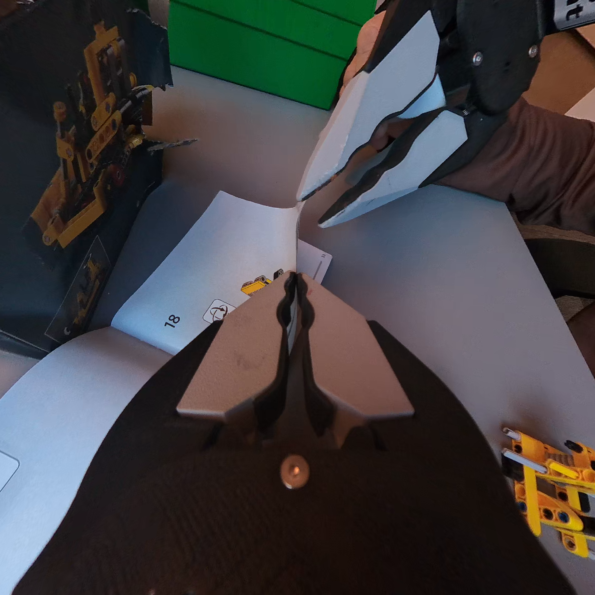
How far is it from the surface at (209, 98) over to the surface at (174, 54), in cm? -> 5.4 centimeters
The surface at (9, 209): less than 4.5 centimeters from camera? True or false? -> false
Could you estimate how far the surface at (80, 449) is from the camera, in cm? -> 11.7 centimeters
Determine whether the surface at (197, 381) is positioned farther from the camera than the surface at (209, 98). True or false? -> false
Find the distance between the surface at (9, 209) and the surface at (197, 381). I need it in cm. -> 7.5 centimeters
